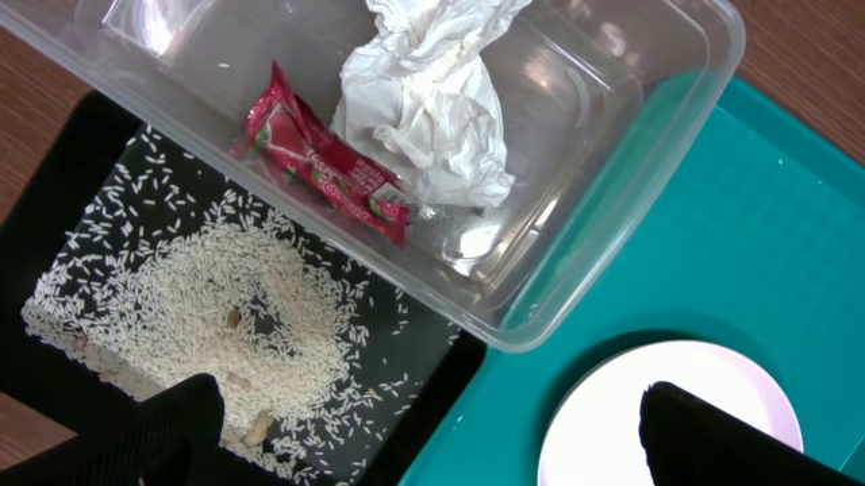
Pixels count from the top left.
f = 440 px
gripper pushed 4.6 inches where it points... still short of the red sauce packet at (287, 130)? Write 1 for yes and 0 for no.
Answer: 1
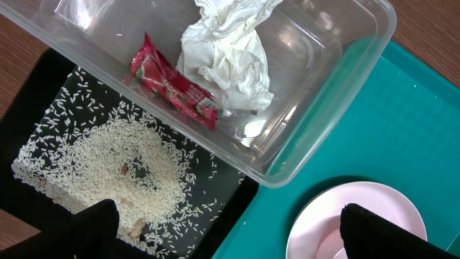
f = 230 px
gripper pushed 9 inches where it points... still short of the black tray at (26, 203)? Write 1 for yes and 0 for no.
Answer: 0
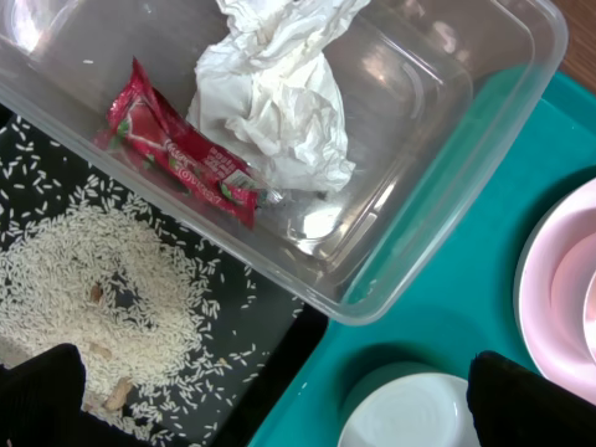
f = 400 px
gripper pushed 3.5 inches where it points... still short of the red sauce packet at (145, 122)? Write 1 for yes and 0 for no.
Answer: 1
